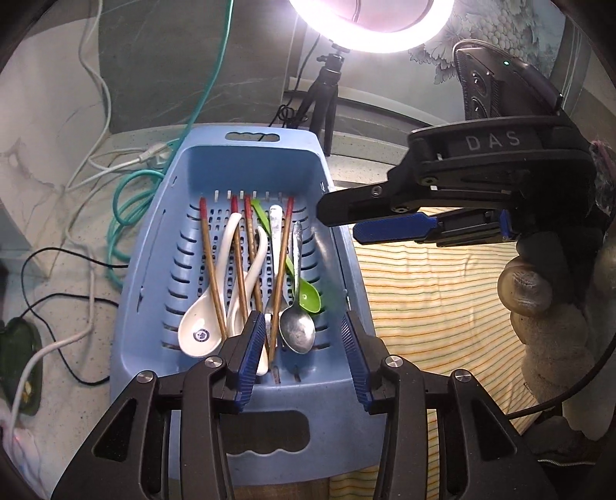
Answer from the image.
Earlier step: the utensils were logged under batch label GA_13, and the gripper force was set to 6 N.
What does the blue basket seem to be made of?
It seems to be made of plastic.
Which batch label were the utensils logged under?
GA_13
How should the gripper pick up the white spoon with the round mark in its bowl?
Grip it gently but securely by the handle, since it could chip or break if dropped.
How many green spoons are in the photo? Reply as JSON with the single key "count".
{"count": 1}
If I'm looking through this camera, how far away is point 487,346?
The camera's distance to point 487,346 comes out to 21.2 centimeters.
